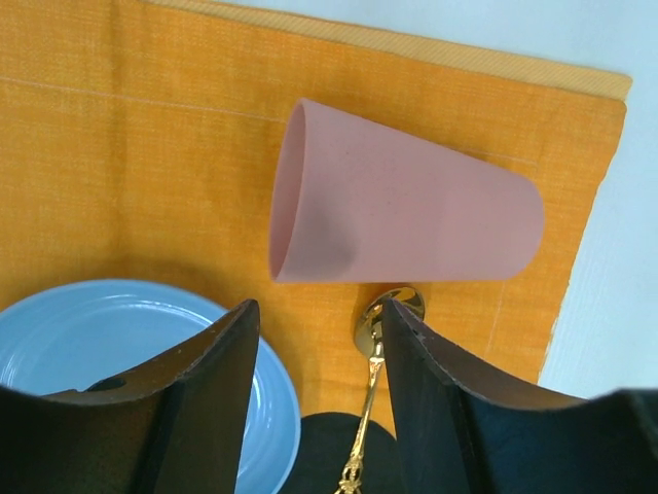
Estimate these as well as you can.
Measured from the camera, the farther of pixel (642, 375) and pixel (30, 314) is pixel (642, 375).
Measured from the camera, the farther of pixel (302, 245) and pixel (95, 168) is pixel (95, 168).
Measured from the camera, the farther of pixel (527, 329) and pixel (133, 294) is pixel (527, 329).
